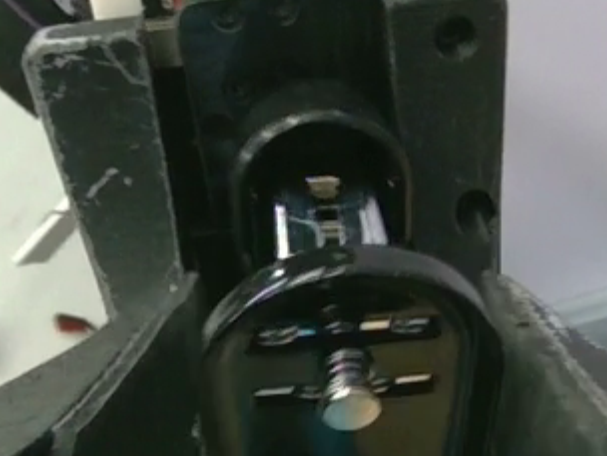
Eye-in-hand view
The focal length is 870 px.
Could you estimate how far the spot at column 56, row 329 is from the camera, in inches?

Estimated at 104.0 inches.

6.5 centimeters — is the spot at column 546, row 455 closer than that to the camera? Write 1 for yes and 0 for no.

0

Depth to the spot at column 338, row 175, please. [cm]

It's about 15.2 centimeters away.

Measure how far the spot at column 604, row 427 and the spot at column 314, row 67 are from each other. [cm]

Roughly 9.8 centimeters.

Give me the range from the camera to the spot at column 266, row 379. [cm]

12.2 centimeters from the camera.

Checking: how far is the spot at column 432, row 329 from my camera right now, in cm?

Roughly 11.9 centimeters from the viewpoint.

